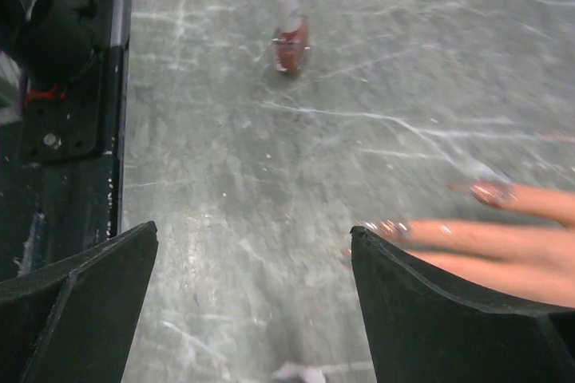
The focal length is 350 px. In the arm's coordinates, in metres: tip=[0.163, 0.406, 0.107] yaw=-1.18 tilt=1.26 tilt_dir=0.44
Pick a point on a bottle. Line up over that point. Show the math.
Bottle: pixel (290, 37)
Where the gripper would land: (278, 269)
Offset right in the image ≈ 0.016 m
Offset up in the image ≈ 0.165 m
Image right, in the arm's axes = (cos(yaw), sin(yaw)) = (cos(-1.18), sin(-1.18)) = (0.381, -0.925)
Image up, in the arm's axes = (-sin(yaw), cos(yaw)) = (0.925, 0.381)
Move = offset right × image right + offset up × image up = 0.016 × (0.381, -0.925) + 0.165 × (0.925, 0.381) = (0.159, 0.048) m
Goal = tip + move = (0.163, 0.406) + (0.159, 0.048) = (0.322, 0.454) m
Length of the move = √(0.159² + 0.048²) = 0.166 m
Already lined up (within 0.02 m)? 0.166 ≥ 0.02, so no
